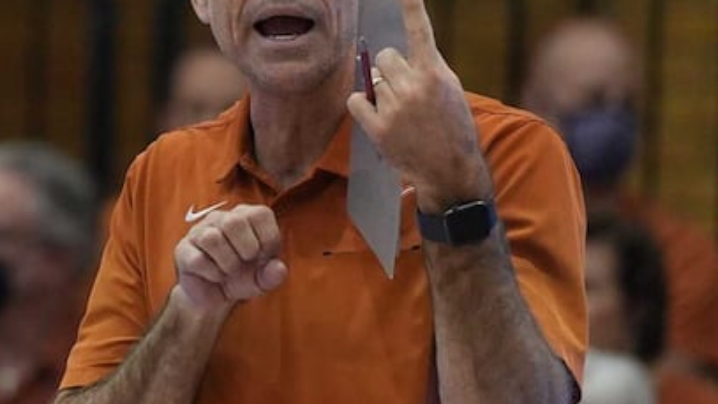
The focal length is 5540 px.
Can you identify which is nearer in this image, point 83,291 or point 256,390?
point 256,390

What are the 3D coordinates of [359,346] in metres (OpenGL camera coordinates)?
(0.00, -0.16, -5.99)

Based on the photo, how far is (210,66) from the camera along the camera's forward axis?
12903 mm

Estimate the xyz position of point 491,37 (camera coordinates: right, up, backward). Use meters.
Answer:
(0.38, 0.47, -15.98)

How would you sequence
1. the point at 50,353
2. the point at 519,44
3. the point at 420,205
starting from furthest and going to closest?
the point at 519,44
the point at 50,353
the point at 420,205

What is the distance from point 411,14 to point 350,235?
0.49m

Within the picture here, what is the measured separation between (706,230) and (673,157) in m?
0.24

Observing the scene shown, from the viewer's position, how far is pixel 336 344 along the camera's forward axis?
19.7 ft

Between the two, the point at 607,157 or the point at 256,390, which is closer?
the point at 256,390

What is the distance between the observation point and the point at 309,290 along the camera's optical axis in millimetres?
6055

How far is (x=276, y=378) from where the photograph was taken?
6.02 metres

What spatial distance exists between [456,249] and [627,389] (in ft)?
16.4

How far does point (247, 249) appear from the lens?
18.8 ft

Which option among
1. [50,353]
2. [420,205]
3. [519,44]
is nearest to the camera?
[420,205]

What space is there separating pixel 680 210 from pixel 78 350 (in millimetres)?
9539

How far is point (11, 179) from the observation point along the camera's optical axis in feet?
40.8

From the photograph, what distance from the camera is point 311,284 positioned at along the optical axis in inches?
239

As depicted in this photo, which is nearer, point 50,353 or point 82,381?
point 82,381

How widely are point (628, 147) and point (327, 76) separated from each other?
6.54 metres

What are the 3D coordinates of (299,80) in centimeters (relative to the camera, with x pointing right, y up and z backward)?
(-7, 13, -602)

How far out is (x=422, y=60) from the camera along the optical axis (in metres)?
5.64

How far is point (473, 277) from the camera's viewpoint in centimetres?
569

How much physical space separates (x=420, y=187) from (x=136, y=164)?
0.82m
